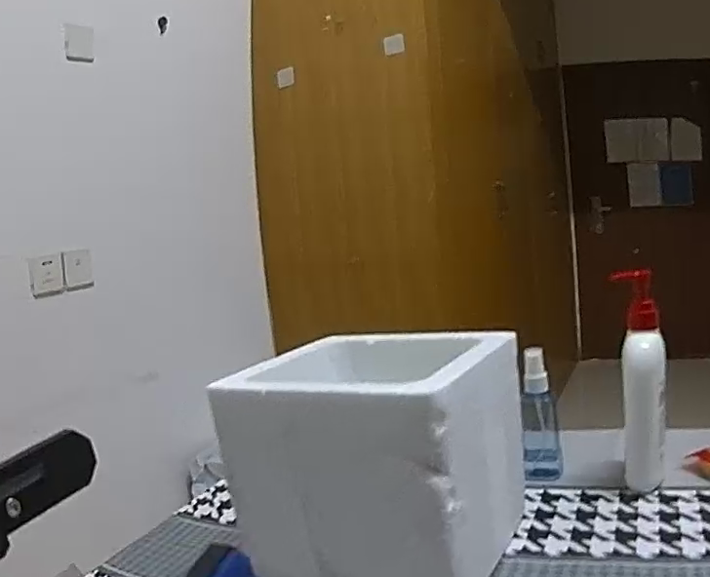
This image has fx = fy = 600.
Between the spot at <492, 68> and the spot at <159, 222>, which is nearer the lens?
the spot at <159, 222>
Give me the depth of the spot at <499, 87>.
2.26m
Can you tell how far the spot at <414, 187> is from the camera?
1.63m
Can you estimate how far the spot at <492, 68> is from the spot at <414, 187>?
0.87m
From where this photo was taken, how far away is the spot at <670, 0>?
3.33m
